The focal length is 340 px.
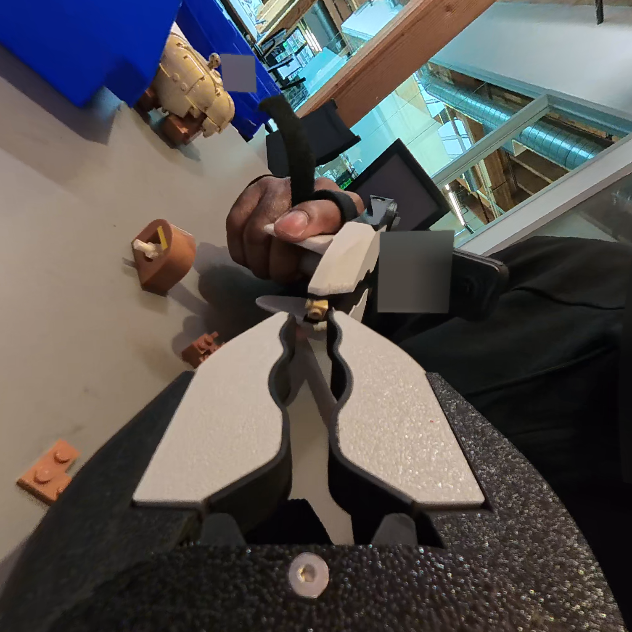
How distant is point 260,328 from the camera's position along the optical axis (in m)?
0.114

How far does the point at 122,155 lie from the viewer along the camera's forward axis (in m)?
0.250

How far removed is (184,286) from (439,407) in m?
0.188

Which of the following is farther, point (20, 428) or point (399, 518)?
point (20, 428)

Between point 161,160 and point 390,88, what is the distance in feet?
5.243

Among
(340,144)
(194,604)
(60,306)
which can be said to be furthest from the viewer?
(340,144)

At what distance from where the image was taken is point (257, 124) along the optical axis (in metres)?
0.845

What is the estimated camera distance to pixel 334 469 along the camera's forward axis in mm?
70

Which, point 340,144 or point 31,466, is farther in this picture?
point 340,144

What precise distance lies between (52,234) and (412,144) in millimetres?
4767

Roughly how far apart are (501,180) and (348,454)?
5291mm

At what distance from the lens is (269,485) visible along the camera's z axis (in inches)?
2.65

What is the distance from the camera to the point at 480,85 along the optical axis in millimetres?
3950

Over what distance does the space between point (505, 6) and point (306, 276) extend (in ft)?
16.177

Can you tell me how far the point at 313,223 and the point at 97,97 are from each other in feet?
0.710

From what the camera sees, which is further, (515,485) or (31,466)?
(31,466)

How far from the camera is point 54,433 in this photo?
112 millimetres

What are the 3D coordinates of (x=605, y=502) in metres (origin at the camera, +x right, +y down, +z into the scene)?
(0.167, 0.108, 0.189)

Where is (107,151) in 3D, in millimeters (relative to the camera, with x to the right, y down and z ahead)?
(-141, -110, 238)

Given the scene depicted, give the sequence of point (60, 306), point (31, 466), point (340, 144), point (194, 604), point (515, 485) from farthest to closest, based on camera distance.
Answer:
point (340, 144), point (60, 306), point (31, 466), point (515, 485), point (194, 604)

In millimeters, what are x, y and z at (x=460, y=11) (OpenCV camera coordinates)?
(558, -1173, 1431)

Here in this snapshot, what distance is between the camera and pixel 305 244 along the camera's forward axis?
0.174 m

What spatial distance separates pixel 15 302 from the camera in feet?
0.419
